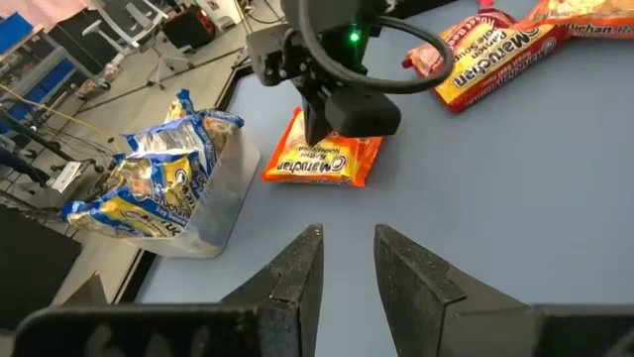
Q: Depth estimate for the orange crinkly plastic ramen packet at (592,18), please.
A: Approximately 30.1 centimeters
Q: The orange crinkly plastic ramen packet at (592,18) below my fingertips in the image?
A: No
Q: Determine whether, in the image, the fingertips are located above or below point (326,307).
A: Above
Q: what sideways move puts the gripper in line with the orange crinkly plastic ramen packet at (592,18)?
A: Right 24.7 centimeters
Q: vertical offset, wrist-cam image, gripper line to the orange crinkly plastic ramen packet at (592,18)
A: Up 9.8 centimeters
